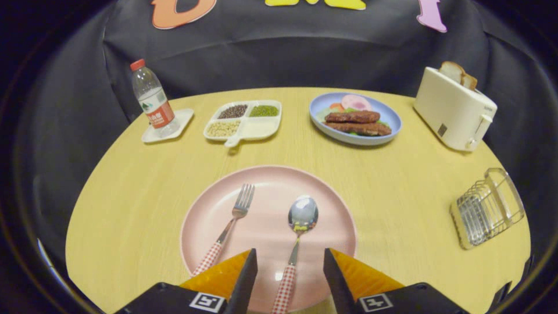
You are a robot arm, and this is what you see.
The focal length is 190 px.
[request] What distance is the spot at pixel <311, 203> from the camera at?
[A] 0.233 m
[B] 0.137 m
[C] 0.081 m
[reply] A
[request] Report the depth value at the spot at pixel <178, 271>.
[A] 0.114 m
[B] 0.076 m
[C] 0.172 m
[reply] C
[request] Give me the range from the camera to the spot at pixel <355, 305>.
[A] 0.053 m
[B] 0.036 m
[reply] A
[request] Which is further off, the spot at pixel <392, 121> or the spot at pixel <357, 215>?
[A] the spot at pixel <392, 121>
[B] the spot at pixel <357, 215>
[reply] A
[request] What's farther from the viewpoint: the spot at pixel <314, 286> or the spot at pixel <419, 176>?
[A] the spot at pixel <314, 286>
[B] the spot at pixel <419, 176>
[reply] B
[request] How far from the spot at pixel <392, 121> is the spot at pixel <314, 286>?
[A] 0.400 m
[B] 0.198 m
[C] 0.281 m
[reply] A
